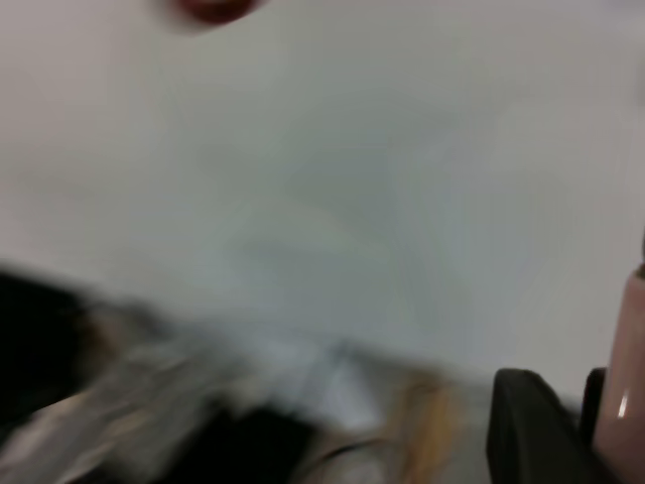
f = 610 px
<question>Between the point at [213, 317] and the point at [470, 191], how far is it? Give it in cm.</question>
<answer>It's about 29.8 centimetres.</answer>
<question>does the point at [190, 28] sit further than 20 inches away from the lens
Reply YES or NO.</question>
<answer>NO</answer>
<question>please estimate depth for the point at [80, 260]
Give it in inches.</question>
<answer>It's about 23.9 inches away.</answer>
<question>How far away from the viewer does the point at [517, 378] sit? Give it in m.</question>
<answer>About 0.119 metres.</answer>
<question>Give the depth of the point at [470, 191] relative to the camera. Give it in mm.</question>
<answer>292 millimetres, roughly.</answer>
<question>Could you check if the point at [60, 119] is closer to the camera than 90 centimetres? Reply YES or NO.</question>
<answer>YES</answer>
